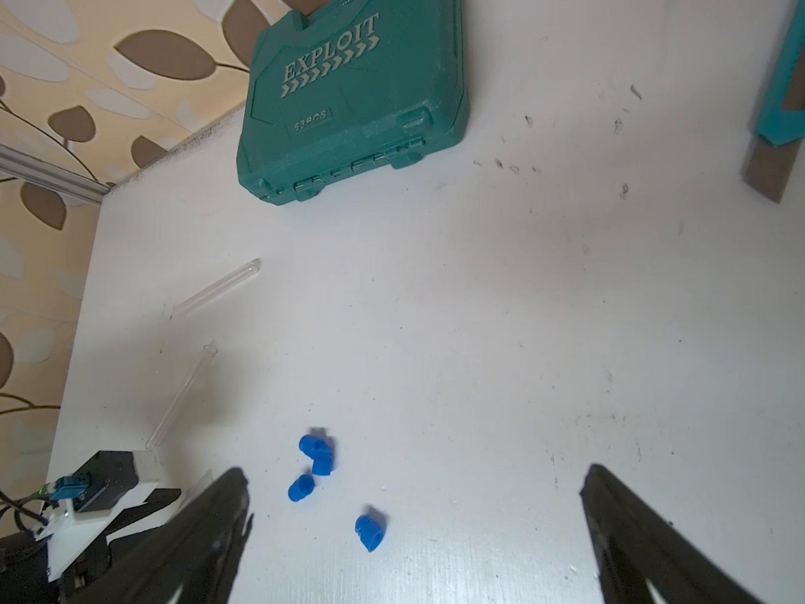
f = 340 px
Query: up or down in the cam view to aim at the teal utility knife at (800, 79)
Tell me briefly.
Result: It's up.
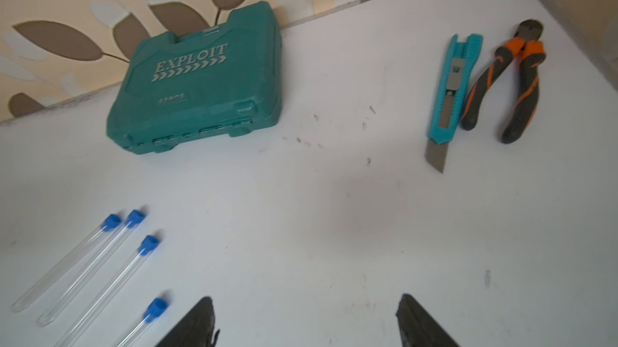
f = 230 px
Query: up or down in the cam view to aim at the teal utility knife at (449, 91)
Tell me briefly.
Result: It's up.
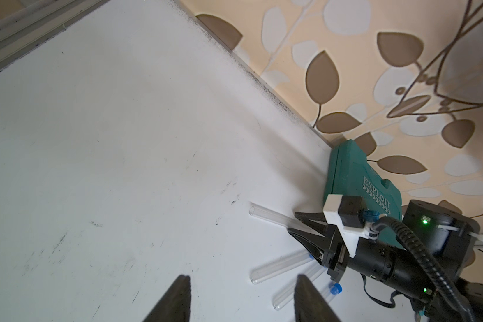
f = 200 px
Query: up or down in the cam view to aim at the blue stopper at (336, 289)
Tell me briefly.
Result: It's down.
